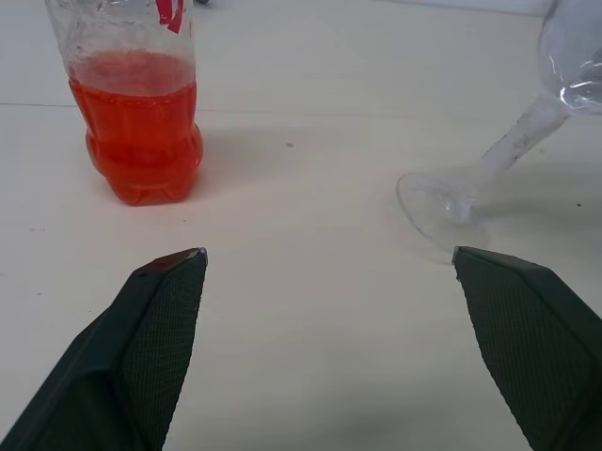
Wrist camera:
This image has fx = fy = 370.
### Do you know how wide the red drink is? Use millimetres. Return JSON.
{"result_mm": 54}

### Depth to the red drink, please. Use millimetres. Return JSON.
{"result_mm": 170}

